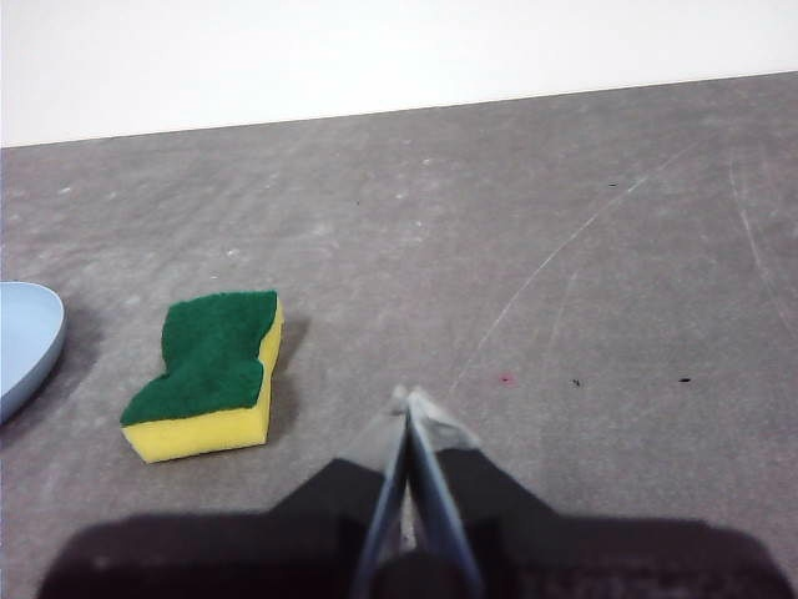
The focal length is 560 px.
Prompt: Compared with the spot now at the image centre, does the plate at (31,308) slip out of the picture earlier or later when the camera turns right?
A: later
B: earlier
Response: B

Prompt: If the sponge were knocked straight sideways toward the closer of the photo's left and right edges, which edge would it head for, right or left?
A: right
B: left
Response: B

